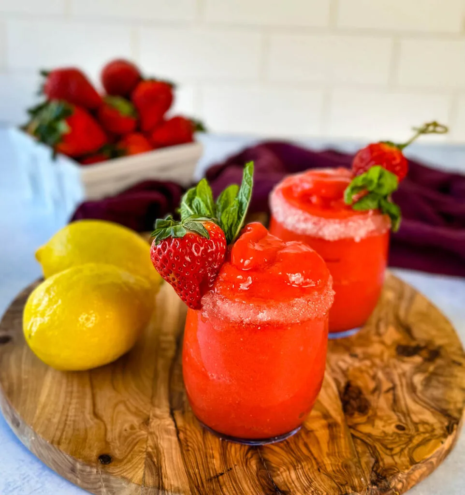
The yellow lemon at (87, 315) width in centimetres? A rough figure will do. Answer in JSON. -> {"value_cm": 6}
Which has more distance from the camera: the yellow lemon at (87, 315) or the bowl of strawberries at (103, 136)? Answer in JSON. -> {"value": "bowl of strawberries"}
